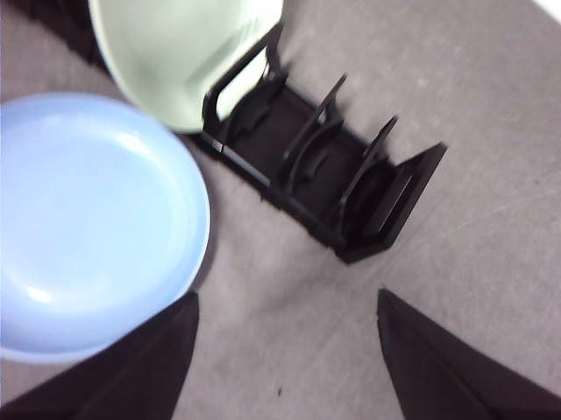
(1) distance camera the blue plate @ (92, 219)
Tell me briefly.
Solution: 31.9 centimetres.
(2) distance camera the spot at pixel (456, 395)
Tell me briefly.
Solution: 7.5 centimetres.
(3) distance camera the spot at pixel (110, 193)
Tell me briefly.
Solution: 32.9 centimetres.
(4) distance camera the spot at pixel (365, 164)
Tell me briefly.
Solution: 32.5 centimetres.
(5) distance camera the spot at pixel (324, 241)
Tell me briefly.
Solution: 37.4 centimetres.
